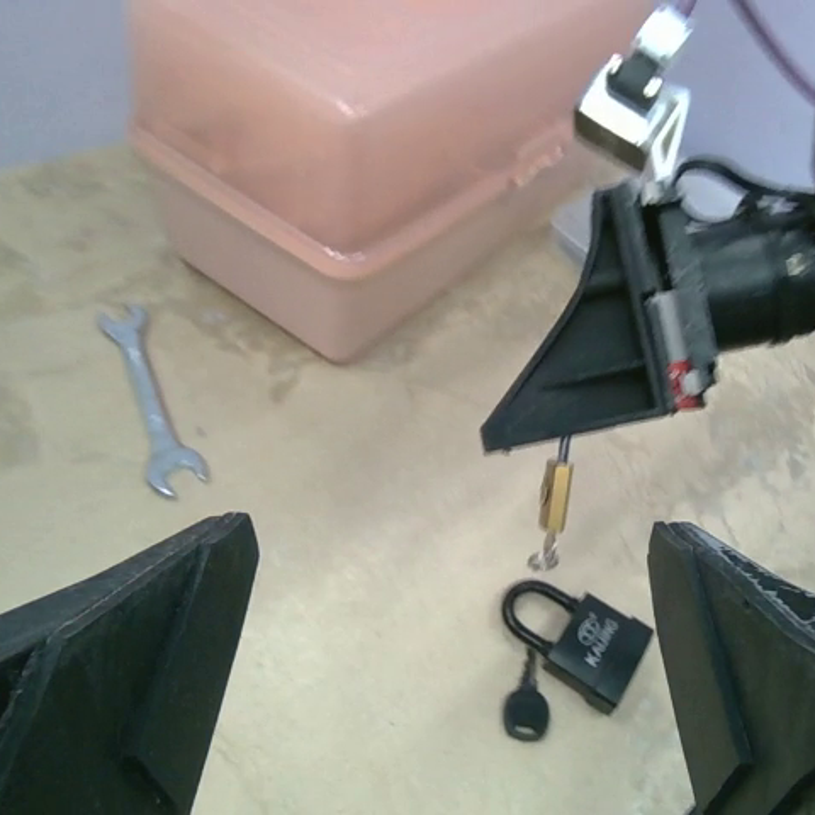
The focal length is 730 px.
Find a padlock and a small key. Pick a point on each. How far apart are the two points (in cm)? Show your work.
Padlock: at (595, 654), depth ≈ 41.9 cm
Small key: at (523, 708), depth ≈ 41.0 cm
Offset in the image plane ≈ 5.0 cm
Depth offset = 41.9 - 41.0 = 0.9 cm
Total distance = √(offset in the image plane² + depth offset²) = √(5.0² + 0.9²) = 5.1 cm
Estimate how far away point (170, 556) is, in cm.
11.2
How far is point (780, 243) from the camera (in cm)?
29.7
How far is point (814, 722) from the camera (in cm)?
7.6
